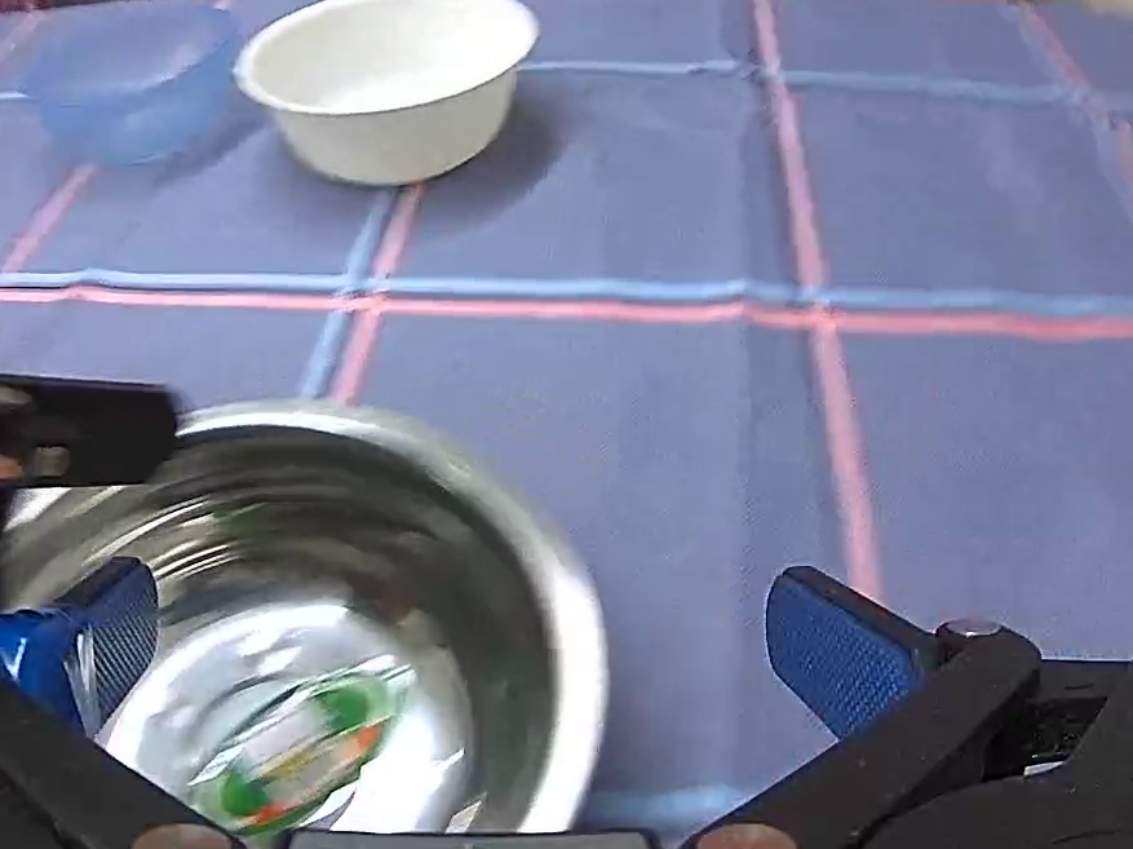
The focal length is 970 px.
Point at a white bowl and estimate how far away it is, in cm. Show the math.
Location: (442, 53)
Opposite edges: (239, 84), (513, 84)
Apparent size = 513 - 239 = 274 px
Real size ≈ 10.3 cm
Depth = focal length × real size / apparent size = 970 × 10.3 / 274 = 36.5 cm
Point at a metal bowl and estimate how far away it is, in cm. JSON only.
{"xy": [305, 538], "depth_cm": 21.6}
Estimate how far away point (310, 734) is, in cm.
20.3
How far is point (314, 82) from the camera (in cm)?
38.6
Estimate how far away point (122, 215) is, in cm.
37.5
